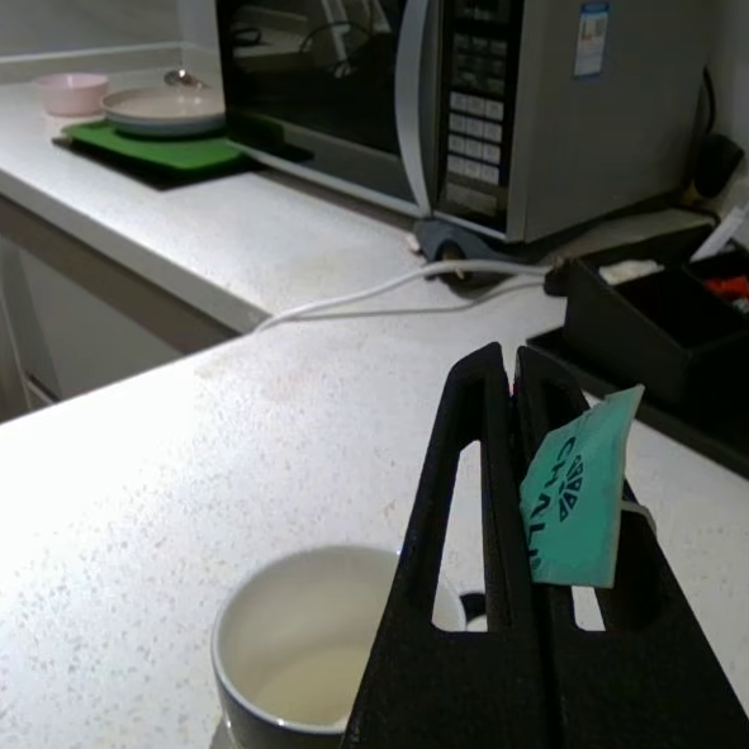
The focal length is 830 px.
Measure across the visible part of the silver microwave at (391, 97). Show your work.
True size ≈ 56.6 cm
Edge pixels: (226, 97), (698, 97)
Apparent size = 698 - 226 = 472 px
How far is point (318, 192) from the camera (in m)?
1.013
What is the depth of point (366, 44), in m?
0.832
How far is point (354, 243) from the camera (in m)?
0.870
